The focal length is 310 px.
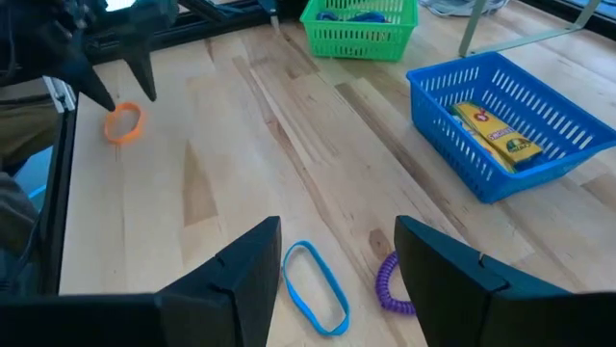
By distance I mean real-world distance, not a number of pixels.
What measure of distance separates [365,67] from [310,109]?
4.55 inches

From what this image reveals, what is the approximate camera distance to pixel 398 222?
0.338 feet

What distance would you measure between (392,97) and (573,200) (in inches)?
8.27

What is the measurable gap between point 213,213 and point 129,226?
0.249ft

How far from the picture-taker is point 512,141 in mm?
302

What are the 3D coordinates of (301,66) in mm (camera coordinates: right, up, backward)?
(-18, 150, -442)

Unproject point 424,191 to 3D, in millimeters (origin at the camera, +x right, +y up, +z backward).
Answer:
(103, -17, -292)

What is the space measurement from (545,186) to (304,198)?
224 millimetres

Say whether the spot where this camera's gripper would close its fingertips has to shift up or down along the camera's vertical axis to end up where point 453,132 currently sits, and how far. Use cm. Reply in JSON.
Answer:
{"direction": "up", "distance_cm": 5.4}

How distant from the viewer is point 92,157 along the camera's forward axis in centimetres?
34.1

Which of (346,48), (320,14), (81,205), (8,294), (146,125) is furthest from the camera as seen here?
(320,14)

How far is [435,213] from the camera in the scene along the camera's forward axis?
0.904 feet

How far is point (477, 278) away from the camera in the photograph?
0.208ft

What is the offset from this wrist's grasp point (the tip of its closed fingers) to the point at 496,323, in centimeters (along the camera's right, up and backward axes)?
(2.3, -0.9, 5.2)

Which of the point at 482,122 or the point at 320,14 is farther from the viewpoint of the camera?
the point at 320,14

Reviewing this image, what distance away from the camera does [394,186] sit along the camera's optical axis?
0.297m

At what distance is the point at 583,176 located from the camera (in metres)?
0.293

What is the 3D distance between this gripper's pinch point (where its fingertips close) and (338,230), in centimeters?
16.3

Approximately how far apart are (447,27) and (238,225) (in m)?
0.453

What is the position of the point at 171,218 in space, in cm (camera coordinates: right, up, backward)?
(-13.1, -4.2, -28.5)

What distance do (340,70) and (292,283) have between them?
0.299 metres

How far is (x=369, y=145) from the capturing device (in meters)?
0.334

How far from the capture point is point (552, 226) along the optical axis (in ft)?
0.858

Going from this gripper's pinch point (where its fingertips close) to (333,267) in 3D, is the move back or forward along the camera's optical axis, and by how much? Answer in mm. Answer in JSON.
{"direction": "forward", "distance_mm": 138}

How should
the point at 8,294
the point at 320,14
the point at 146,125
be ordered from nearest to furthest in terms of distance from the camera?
the point at 8,294, the point at 146,125, the point at 320,14

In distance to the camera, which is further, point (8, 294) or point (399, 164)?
point (399, 164)

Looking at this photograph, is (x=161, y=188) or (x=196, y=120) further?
(x=196, y=120)
